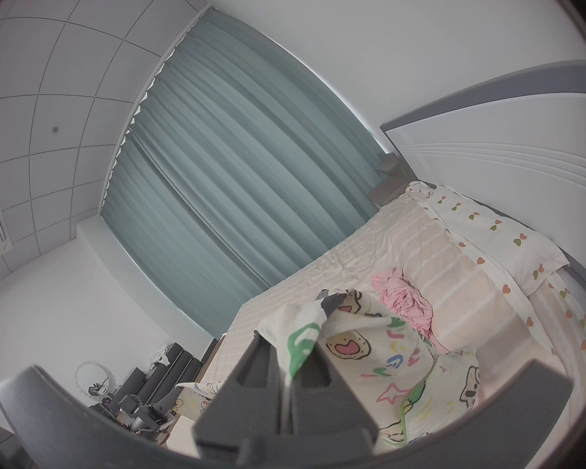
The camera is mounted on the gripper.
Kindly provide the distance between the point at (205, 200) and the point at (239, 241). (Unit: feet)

approximately 1.7 feet

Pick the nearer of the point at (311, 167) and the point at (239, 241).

the point at (311, 167)

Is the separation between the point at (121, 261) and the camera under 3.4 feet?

no

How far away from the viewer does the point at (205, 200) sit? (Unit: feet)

approximately 5.4 feet

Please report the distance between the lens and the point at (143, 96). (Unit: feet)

approximately 4.2 feet

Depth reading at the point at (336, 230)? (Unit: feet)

approximately 5.3 feet

